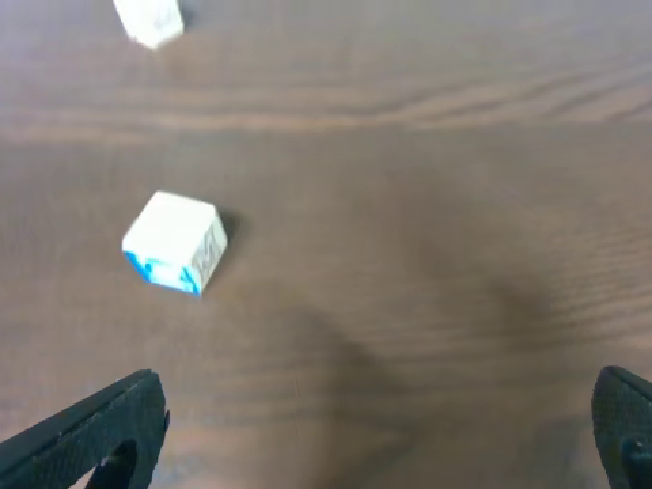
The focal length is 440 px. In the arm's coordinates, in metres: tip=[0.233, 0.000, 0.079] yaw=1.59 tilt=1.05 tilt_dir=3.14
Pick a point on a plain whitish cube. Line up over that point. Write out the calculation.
Plain whitish cube: pixel (175, 242)
Spot straight below the gripper: (362, 472)
Gap right in the image: about -0.082 m
Gap up in the image: about 0.083 m
Image right, in the arm's axes = (cos(yaw), sin(yaw)) = (cos(1.59), sin(1.59)) = (-0.019, 1.000)
Image up, in the arm's axes = (-sin(yaw), cos(yaw)) = (-1.000, -0.019)
Move = gap right * image right + gap up * image up = -0.082 * (-0.019, 1.000) + 0.083 * (-1.000, -0.019) = (-0.081, -0.084) m
New position = tip + move = (0.233, 0.000) + (-0.081, -0.084) = (0.152, -0.084) m
Distance to move = sqrt((-0.081)^2 + (-0.084)^2) = 0.117 m
Lined up already (within 0.02 m)? 0.117 >= 0.02, so no
